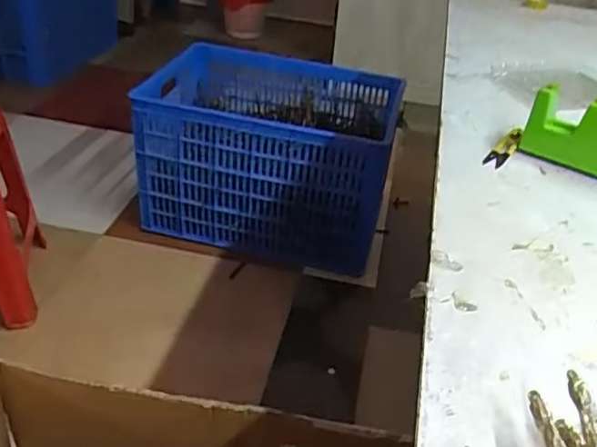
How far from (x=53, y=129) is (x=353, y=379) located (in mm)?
1128

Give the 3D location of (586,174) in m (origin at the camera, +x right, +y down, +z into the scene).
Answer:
(0.335, -0.057, 0.703)

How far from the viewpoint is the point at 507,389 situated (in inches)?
16.70

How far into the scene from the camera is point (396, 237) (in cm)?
173.0

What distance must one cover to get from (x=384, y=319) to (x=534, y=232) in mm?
865

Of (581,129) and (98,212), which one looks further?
(98,212)

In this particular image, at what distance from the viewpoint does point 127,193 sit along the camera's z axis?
1567mm

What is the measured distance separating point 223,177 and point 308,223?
23.5 cm

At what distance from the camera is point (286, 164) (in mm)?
1450

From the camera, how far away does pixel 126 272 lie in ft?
4.75

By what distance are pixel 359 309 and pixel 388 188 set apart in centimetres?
60.0

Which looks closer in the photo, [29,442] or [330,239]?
[29,442]

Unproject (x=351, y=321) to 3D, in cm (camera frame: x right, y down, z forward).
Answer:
(12.3, 22.5, 141.4)

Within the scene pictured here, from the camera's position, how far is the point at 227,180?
1495 mm

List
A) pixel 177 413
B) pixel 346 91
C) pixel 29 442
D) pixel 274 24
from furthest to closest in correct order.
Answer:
1. pixel 274 24
2. pixel 346 91
3. pixel 29 442
4. pixel 177 413

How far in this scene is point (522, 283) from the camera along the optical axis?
52.2 cm

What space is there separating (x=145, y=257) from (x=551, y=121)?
104.3 centimetres

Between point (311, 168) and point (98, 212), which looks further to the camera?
point (98, 212)

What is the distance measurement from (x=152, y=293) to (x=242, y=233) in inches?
11.00

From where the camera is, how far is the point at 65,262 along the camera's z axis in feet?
4.95

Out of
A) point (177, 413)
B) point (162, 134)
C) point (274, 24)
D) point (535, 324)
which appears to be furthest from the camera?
point (274, 24)

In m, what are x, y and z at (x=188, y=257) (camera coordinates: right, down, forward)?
(-0.270, 0.084, 1.533)

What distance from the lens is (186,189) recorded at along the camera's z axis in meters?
1.54
